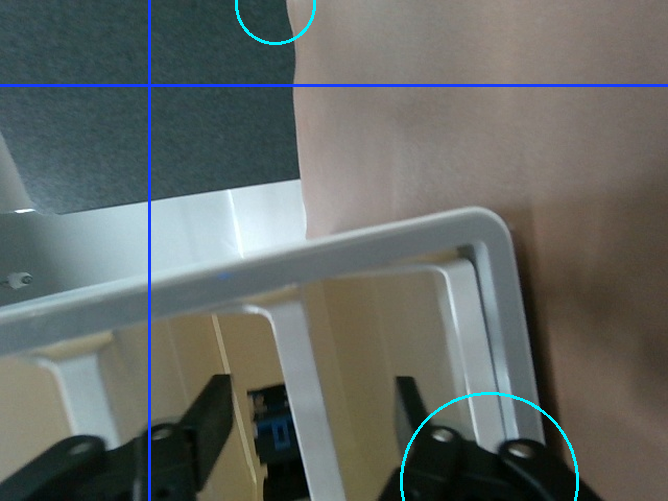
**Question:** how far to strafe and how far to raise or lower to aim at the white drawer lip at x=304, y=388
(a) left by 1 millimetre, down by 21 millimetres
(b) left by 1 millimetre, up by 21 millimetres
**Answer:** (b) left by 1 millimetre, up by 21 millimetres

